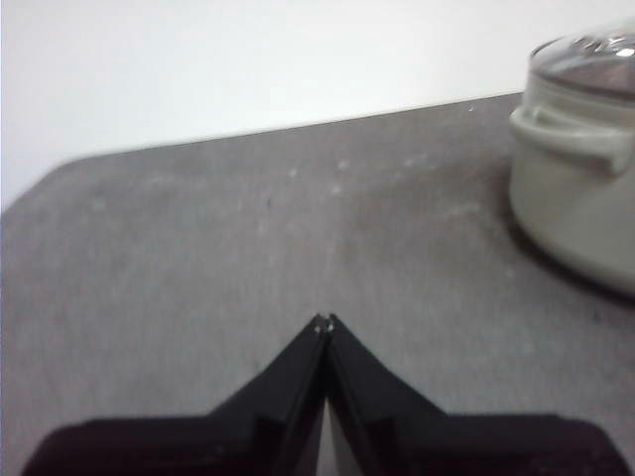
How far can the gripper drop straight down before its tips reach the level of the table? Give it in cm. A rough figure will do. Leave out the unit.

12

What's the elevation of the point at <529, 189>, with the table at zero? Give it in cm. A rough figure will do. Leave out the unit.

6

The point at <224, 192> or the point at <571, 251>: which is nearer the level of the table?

point at <224, 192>

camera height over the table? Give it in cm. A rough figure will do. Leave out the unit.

22

